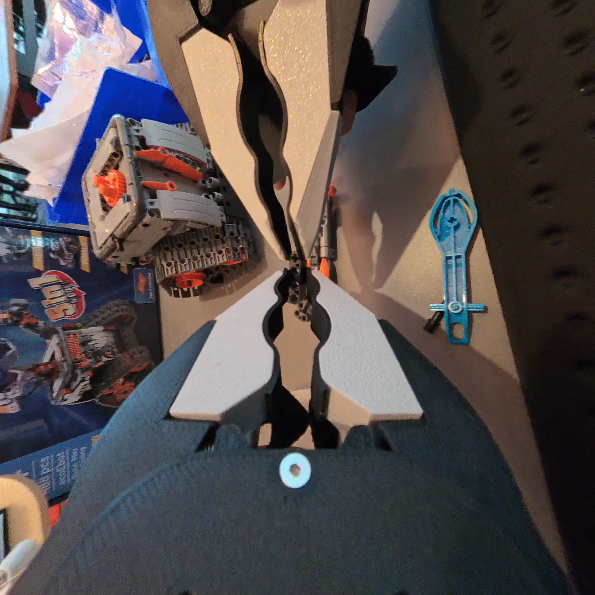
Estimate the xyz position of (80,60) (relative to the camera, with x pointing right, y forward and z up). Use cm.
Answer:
(-23.5, 27.0, 25.6)

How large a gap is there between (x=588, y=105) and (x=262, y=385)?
0.189 m

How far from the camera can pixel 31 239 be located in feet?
0.947

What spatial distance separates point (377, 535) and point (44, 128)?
0.436 meters

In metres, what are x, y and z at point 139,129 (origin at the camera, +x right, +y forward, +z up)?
(-0.126, 0.200, 0.135)

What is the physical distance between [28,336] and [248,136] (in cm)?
34.3

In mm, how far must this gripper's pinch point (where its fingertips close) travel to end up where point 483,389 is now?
138

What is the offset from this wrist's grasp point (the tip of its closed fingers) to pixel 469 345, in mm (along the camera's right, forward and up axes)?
(110, 9, -47)

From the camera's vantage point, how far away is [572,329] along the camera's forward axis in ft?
0.394

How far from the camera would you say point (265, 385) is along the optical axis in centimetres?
7.0

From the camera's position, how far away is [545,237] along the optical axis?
125mm

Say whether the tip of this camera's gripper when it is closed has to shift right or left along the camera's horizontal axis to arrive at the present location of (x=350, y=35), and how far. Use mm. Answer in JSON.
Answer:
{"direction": "right", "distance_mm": 18}

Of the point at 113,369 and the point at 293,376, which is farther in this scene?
the point at 113,369

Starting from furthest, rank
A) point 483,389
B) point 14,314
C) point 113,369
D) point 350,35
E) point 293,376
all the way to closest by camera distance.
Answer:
point 113,369 → point 14,314 → point 293,376 → point 483,389 → point 350,35

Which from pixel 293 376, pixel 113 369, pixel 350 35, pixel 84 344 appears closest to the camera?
pixel 350 35

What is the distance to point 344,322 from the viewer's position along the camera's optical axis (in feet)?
0.306

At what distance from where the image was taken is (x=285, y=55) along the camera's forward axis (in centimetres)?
9.6

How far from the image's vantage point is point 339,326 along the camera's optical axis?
91mm

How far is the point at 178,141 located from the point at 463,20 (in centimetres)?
21.3

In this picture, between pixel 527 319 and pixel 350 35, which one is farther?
pixel 527 319

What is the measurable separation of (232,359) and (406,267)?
149mm

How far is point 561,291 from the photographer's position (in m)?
0.122

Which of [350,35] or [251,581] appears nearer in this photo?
[251,581]

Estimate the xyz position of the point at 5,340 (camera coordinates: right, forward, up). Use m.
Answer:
(-0.311, 0.266, -0.046)

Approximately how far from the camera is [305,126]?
0.102 meters

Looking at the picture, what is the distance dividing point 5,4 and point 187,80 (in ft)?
8.054

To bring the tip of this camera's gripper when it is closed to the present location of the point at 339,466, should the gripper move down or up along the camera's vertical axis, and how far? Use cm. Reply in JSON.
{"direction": "down", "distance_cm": 4.9}
